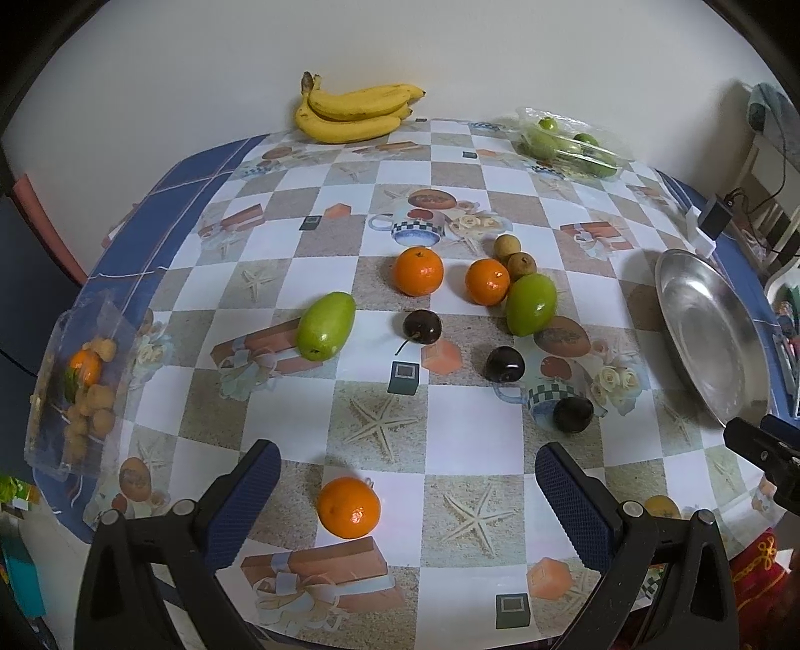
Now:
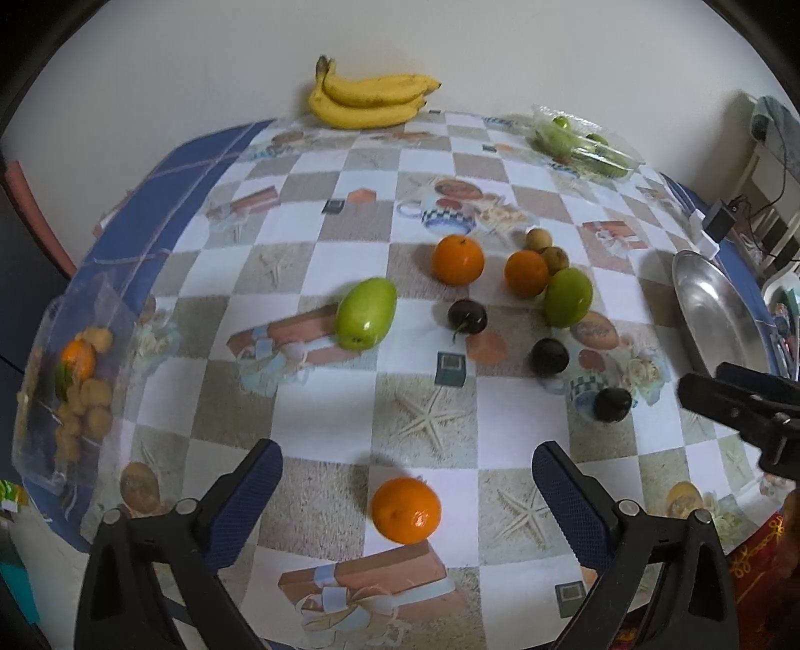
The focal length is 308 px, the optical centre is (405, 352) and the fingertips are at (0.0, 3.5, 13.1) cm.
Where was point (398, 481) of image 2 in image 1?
[341, 480]
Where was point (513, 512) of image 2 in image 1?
[459, 518]
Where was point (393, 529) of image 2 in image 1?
[332, 523]
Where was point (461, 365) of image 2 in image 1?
[415, 373]
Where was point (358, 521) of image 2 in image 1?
[312, 515]
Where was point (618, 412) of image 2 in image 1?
[581, 422]
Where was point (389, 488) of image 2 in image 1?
[332, 485]
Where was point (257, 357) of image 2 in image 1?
[235, 366]
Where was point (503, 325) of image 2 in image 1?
[462, 334]
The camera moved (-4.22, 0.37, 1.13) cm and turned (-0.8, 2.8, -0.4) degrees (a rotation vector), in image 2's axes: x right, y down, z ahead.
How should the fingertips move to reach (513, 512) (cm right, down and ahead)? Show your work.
Match in image 1: (459, 518)
Lens distortion: too large to triangulate
Depth by eye: about 16.4 cm
Right of the camera: about 6.7 cm
Down from the camera: about 10.0 cm
Offset = (right, down, depth) - fingertips = (6.7, 10.0, 16.4) - (0.0, 3.5, 13.1) = (6.7, 6.5, 3.3) cm
Would the fingertips close on that exact spot? no
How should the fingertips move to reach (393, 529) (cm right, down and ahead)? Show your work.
Match in image 1: (332, 523)
Lens distortion: too large to triangulate
Depth by eye: about 13.6 cm
Right of the camera: about -0.6 cm
Down from the camera: about 8.9 cm
Offset = (right, down, depth) - fingertips = (-0.6, 8.9, 13.6) - (0.0, 3.5, 13.1) = (-0.6, 5.4, 0.5) cm
Would the fingertips close on that exact spot? no
